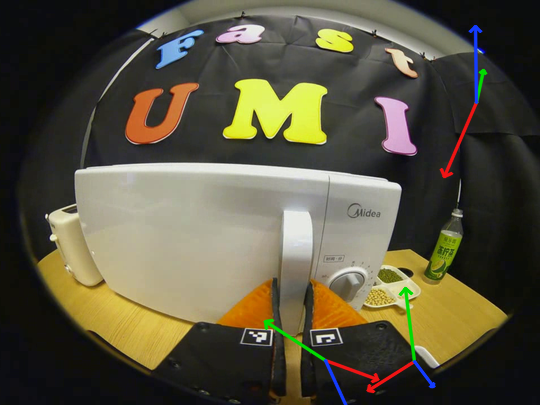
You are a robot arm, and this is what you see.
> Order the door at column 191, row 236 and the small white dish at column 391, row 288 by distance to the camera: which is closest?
The door.
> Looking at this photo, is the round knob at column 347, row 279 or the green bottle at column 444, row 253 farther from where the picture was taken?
The green bottle.
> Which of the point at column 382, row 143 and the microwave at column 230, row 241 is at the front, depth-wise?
The microwave at column 230, row 241.
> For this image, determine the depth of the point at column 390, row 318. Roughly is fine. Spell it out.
One hundred ninety-five millimetres.
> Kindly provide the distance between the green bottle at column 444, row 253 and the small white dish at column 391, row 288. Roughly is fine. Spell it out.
One hundred sixty-two millimetres.
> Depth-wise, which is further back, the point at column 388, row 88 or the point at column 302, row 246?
The point at column 388, row 88.
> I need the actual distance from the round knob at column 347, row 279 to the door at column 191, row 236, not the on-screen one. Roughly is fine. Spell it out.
One hundred forty-eight millimetres.
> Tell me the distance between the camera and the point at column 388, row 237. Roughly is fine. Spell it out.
One hundred forty millimetres.
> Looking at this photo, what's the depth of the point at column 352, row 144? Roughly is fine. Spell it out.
Five hundred sixty-one millimetres.
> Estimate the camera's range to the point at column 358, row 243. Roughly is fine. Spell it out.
One hundred forty millimetres.
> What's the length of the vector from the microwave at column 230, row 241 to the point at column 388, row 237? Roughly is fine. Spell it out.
One hundred forty-four millimetres.
